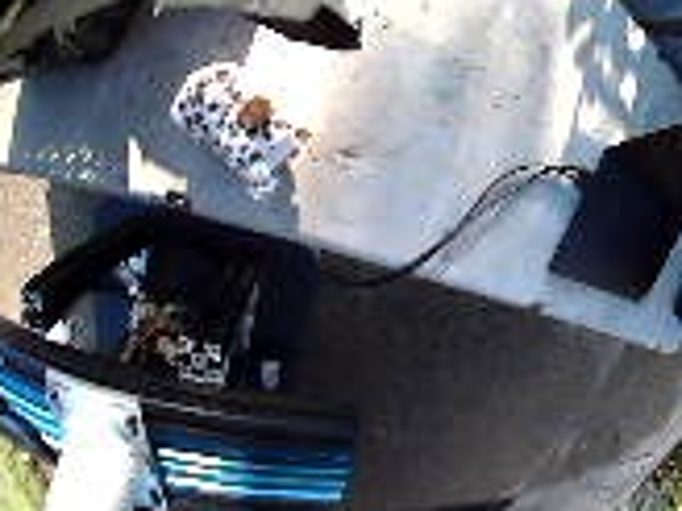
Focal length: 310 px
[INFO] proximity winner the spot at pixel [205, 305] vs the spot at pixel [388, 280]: The spot at pixel [388, 280].
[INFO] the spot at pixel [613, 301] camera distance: 49.8 cm.
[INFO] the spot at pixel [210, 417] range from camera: 29.2 cm.
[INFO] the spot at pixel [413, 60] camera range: 36.6 cm.
